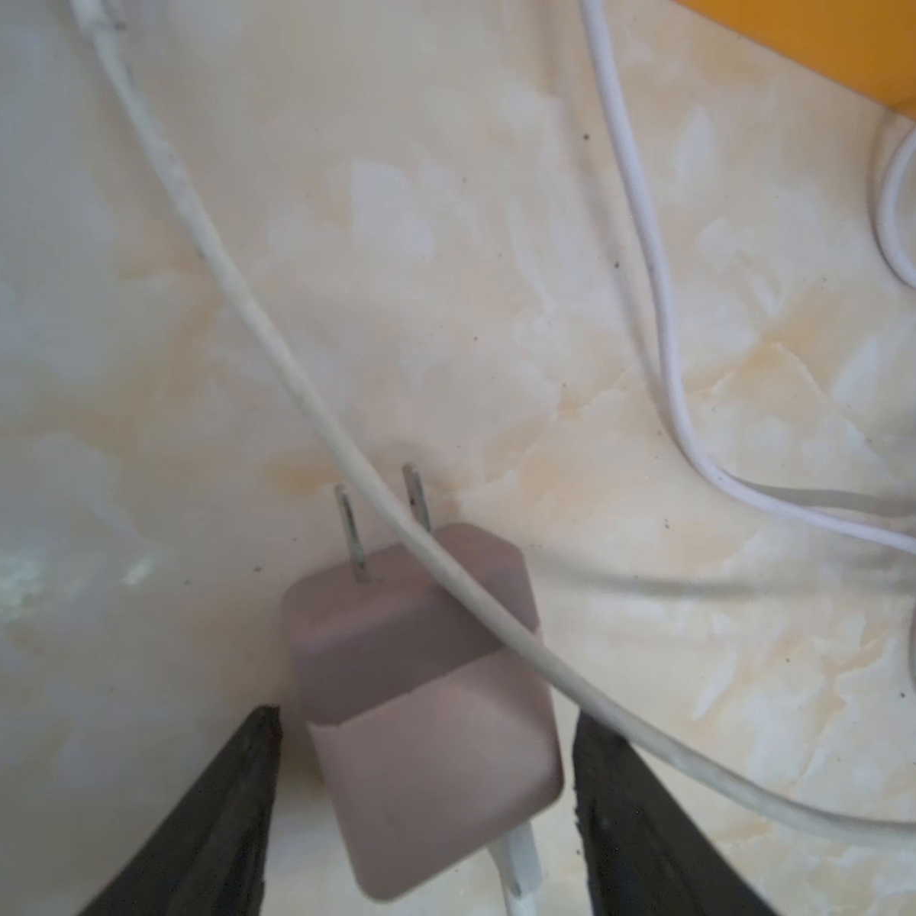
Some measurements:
how far left right up down to get on the yellow block
(A) left by 12.1 cm and down by 11.3 cm
(B) right by 12.1 cm and down by 11.3 cm
(C) left by 12.1 cm and up by 11.3 cm
(D) right by 12.1 cm and up by 11.3 cm
D
Along the line the hand is pointing, how far ahead of the fingertips does the yellow block lie?
(A) 39.5 cm
(B) 9.6 cm
(C) 19.4 cm
B
